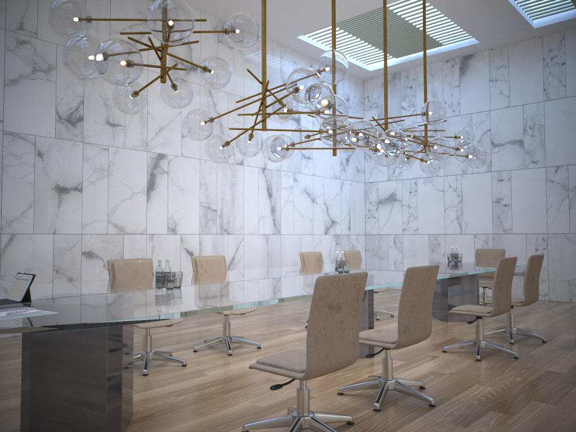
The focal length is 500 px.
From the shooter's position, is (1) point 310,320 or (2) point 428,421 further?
(2) point 428,421

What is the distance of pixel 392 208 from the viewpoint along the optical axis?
1152cm

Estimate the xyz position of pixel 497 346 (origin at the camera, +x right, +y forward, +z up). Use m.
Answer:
(2.11, 5.03, -1.32)

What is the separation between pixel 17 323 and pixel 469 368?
3.81m

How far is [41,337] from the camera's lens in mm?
2838

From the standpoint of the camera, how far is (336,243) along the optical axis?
11.1 metres

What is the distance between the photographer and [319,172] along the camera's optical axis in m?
10.7

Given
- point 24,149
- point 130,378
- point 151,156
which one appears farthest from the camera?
point 151,156

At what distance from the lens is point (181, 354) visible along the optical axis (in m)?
5.12

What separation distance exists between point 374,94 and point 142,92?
871cm

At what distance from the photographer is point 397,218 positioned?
37.4ft

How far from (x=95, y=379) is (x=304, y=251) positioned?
7.53 metres

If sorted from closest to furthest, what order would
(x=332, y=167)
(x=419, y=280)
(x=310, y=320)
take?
(x=310, y=320) < (x=419, y=280) < (x=332, y=167)

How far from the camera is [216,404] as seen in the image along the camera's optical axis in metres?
3.60

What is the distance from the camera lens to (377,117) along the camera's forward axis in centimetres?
1185

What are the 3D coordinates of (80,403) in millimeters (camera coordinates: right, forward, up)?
(-1189, 2853, -1070)

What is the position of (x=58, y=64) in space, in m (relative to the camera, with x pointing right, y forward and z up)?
(-3.03, 6.58, 1.99)

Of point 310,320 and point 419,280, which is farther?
point 419,280

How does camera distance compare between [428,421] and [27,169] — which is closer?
[428,421]

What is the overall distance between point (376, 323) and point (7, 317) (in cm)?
534

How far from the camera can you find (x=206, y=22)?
8499 mm

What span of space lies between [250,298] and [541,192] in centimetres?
820

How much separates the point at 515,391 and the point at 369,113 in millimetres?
9001
